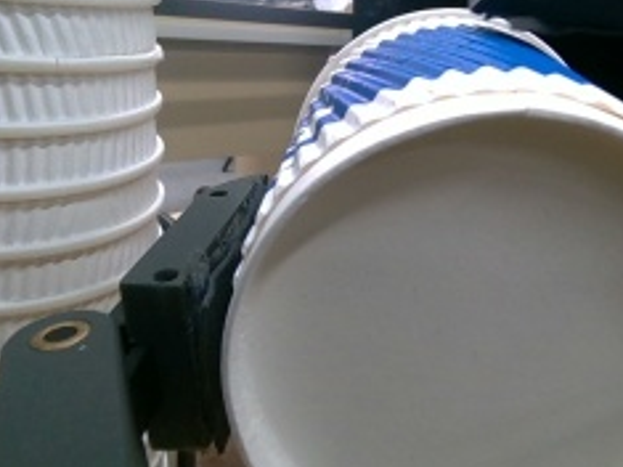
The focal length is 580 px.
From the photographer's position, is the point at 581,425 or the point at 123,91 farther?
the point at 123,91

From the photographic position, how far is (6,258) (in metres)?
0.156

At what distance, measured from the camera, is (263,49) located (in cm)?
175.8

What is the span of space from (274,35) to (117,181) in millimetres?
1670

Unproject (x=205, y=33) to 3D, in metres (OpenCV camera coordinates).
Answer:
(-0.284, -0.550, 1.614)

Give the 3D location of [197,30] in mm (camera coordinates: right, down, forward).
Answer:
(-302, -550, 1598)

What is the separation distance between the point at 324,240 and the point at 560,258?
0.030 metres

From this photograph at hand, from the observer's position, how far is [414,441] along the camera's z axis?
7.9 centimetres

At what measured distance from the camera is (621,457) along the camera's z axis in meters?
0.075

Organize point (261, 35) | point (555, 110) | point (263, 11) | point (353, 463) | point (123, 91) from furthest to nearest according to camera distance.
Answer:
point (261, 35) > point (263, 11) > point (123, 91) > point (353, 463) > point (555, 110)

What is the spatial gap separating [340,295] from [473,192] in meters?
0.022

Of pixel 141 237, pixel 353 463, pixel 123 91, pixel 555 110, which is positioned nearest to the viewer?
pixel 555 110

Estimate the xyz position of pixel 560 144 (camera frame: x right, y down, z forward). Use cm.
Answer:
(2.9, -1.0, 6.3)

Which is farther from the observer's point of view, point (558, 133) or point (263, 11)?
point (263, 11)

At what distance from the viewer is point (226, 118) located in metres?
1.784

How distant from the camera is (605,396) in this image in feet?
0.238

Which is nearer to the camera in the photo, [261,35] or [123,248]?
[123,248]

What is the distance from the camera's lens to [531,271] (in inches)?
2.72

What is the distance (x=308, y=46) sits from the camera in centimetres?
184.7

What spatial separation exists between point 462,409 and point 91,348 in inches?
1.88

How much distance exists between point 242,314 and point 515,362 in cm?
3.6

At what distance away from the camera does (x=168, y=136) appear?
1.700 metres

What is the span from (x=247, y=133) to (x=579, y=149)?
1.829 m
